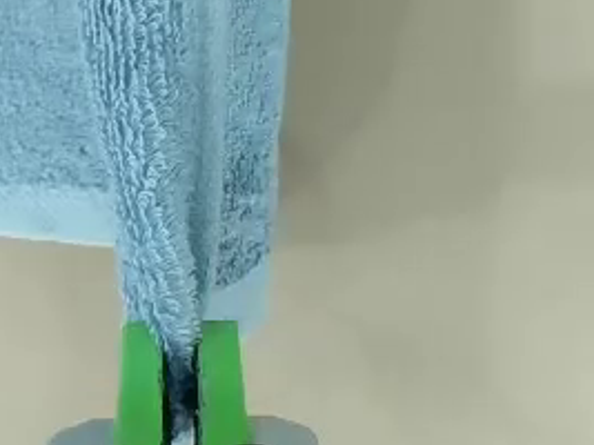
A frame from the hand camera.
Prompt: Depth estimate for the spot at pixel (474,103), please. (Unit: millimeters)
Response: 242 mm

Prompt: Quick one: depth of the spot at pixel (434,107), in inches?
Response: 9.6 in

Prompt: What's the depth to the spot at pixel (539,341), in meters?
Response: 0.278 m

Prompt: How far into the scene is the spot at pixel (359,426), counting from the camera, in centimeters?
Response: 29.4 cm

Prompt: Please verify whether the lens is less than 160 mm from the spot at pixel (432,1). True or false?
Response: False

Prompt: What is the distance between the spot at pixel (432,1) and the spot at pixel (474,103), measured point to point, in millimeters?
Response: 34 mm

